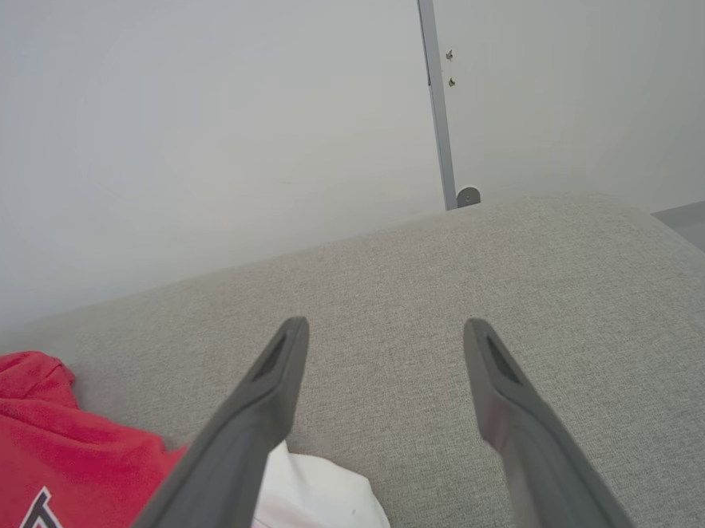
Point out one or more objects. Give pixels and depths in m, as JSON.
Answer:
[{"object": "pale wall", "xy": [151, 117], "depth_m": 0.534}, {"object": "thin metal post", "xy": [435, 86], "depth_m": 0.572}]

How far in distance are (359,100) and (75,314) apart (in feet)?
1.468

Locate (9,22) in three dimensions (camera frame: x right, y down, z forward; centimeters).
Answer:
(-39.5, -27.8, 45.8)

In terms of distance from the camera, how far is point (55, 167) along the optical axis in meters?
0.556

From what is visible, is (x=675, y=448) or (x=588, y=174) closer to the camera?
(x=675, y=448)

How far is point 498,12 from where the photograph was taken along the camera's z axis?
1.761 ft

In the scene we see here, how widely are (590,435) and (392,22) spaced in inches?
19.86

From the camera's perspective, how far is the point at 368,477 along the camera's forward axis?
230 millimetres

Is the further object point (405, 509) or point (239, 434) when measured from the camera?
point (405, 509)

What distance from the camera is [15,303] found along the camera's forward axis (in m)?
0.667

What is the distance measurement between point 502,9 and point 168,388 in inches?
24.31

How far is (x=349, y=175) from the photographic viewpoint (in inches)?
23.99

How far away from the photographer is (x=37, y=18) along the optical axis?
45.9 cm

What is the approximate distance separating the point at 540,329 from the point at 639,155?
2.022 feet

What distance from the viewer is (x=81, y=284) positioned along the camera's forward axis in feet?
2.167

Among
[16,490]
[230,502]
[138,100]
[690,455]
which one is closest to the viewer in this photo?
[230,502]

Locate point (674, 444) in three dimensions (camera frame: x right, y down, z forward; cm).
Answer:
(17.7, 10.0, 20.3)

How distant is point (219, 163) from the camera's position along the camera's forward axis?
578 mm
